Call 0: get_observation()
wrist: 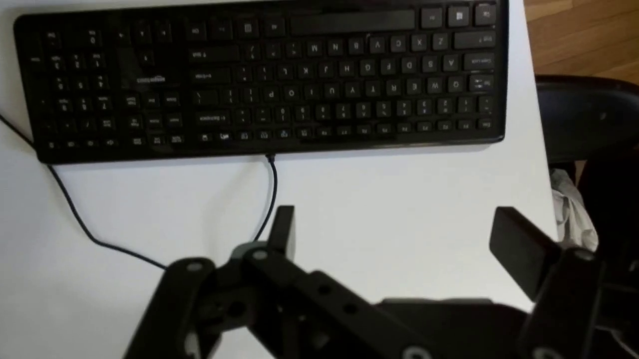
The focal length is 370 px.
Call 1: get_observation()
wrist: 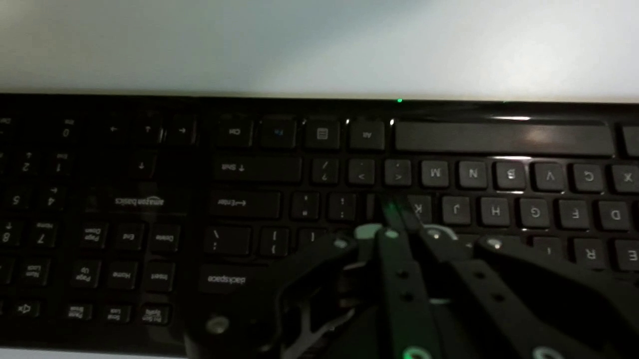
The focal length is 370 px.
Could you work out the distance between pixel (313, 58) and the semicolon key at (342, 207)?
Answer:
~96 mm
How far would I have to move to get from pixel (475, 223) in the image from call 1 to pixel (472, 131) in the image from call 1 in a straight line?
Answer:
~49 mm
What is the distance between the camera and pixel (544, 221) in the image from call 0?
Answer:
~389 mm
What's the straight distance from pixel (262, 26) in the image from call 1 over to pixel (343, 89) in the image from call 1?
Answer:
~66 mm
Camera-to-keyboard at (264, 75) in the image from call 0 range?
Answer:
~339 mm
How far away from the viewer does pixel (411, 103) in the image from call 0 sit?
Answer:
~340 mm
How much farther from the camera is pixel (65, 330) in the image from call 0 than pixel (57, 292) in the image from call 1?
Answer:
246 mm
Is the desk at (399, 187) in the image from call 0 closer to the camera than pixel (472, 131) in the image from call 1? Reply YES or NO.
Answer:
NO
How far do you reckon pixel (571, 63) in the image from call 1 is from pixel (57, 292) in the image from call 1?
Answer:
~305 mm
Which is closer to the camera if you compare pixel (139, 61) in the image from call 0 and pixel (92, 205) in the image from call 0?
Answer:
pixel (139, 61) in the image from call 0
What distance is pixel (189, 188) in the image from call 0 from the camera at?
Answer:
~384 mm
